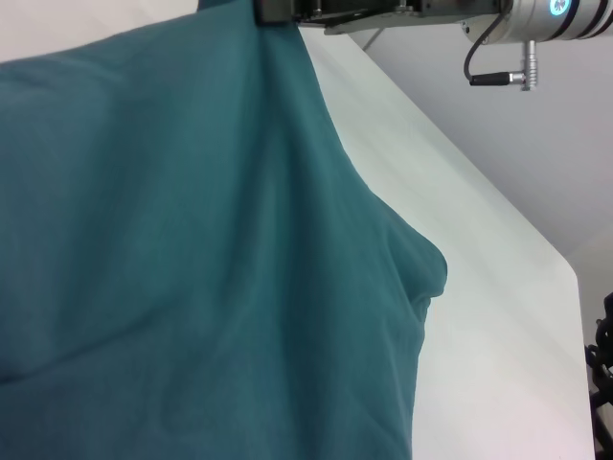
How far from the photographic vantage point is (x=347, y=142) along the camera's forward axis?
19.77 inches

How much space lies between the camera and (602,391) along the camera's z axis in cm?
195.8

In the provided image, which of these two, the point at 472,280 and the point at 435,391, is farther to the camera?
the point at 472,280

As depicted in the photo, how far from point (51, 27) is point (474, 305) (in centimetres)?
34.4

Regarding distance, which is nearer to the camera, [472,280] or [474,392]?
[474,392]

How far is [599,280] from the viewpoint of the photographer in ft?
7.892

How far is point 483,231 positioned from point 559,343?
12.9cm

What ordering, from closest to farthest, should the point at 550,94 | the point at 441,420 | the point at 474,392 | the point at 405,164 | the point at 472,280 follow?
the point at 441,420
the point at 474,392
the point at 472,280
the point at 405,164
the point at 550,94

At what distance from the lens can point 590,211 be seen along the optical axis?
0.750 meters

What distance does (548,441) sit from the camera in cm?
38.6

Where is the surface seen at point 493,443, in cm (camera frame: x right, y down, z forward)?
(11.2, 12.1, 34.0)

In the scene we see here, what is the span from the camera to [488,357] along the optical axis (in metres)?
0.408

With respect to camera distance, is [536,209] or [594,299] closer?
[536,209]

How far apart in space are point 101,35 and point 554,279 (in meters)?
0.523

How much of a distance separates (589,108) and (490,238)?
250 millimetres

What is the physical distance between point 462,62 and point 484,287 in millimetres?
372

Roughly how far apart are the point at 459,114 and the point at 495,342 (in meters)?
0.416

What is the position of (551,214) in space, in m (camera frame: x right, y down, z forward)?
(0.328, -0.026, 0.767)

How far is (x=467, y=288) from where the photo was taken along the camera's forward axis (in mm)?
465

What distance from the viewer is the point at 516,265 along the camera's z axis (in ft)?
1.934

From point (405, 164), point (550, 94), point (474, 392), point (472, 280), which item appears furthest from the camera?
point (550, 94)

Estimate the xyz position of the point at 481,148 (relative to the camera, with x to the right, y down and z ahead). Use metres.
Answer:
(0.239, -0.114, 0.773)

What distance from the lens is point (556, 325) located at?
55.2 centimetres
